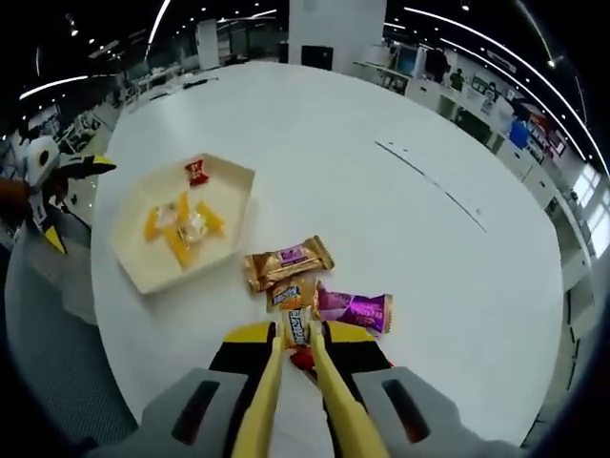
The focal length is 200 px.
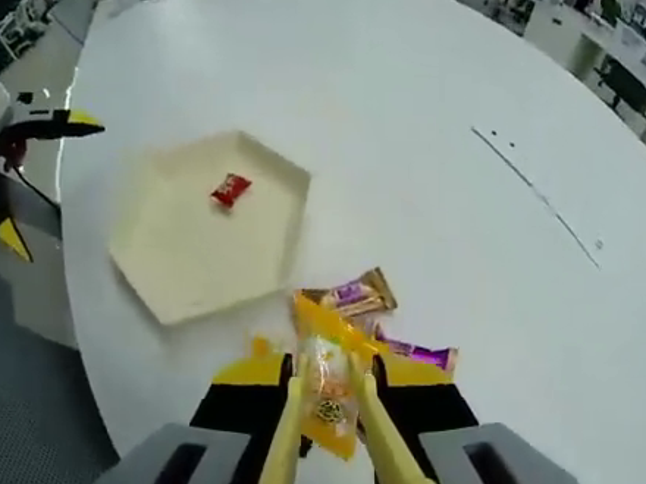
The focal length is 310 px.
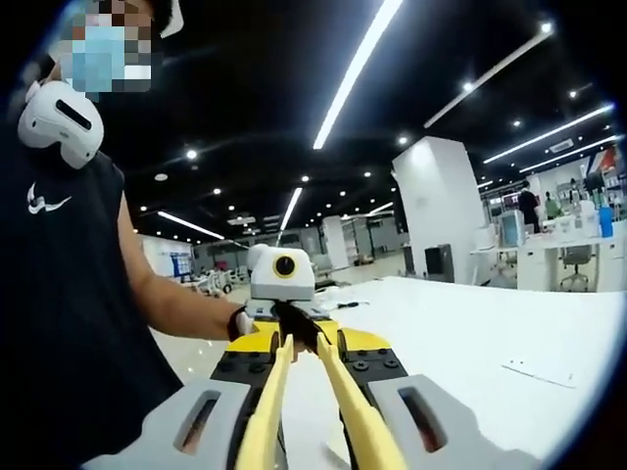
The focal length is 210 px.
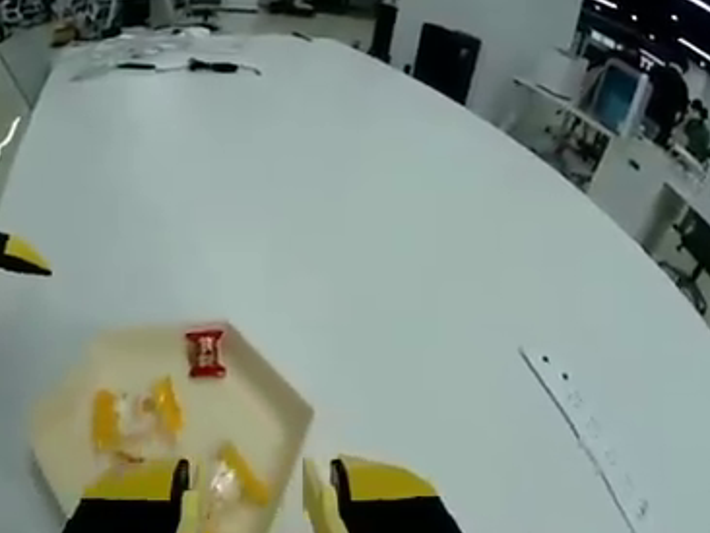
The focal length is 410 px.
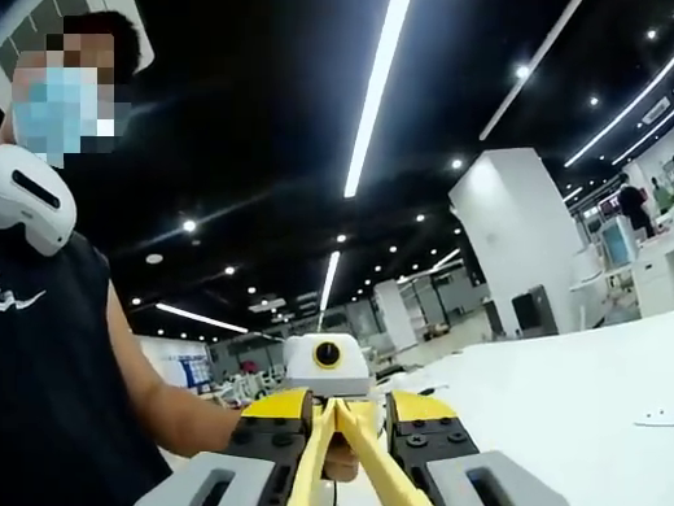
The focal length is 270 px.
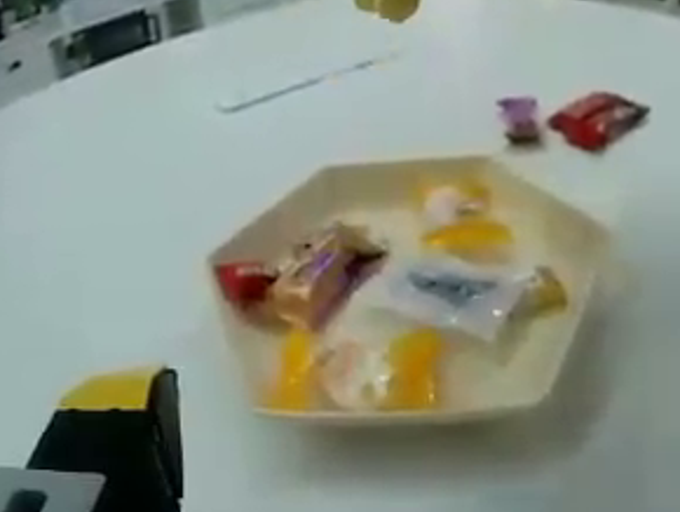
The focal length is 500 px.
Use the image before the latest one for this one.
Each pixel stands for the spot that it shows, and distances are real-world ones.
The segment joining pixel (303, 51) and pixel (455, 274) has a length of 5.255 m.
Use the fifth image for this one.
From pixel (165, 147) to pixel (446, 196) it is 3.721 m.
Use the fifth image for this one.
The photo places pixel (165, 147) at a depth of 1.882 m.
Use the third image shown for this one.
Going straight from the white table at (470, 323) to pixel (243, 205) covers 4.955 m.
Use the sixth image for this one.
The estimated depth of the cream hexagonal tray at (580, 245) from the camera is 0.253 m.
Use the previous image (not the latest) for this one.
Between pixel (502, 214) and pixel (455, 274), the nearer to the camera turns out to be pixel (502, 214).
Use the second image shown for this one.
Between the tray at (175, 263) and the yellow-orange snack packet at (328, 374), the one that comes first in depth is the yellow-orange snack packet.
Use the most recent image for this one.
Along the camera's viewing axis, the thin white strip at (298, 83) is 0.604 m out.
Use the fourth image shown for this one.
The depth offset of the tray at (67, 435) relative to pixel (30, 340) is -0.057 m.
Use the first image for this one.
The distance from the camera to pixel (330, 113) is 0.456 m.
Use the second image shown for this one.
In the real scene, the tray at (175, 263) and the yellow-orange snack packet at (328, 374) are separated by 0.213 m, point to point.
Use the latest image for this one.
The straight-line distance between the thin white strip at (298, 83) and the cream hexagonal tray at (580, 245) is 0.452 m.
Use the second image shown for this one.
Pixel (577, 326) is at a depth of 0.259 m.
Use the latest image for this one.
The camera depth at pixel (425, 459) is 0.201 m.
